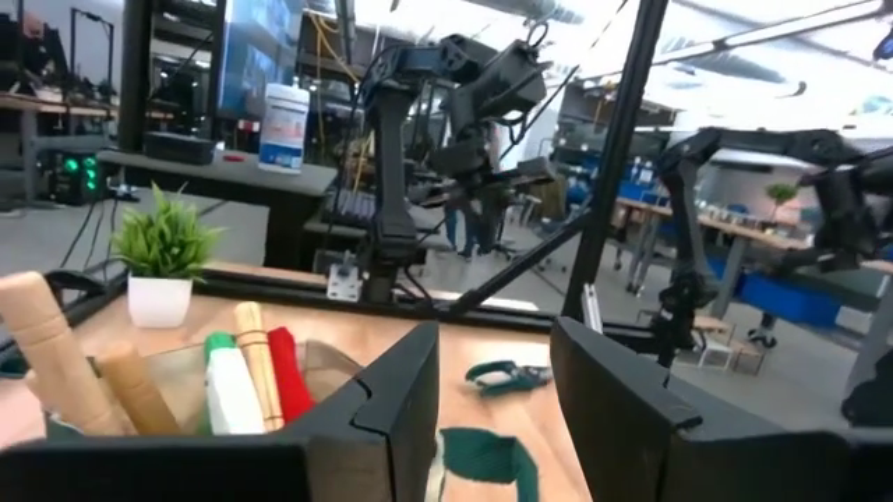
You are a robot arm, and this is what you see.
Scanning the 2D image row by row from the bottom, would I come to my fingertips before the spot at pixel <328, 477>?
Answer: no
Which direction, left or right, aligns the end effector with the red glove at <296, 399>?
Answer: left
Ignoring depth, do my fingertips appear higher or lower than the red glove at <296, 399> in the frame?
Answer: higher
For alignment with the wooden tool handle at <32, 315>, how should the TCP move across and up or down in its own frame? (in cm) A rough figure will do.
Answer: 18 cm left and 3 cm down
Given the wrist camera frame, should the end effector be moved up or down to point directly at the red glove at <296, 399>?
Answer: down
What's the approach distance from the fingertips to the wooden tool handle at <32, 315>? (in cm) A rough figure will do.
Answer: 6 cm
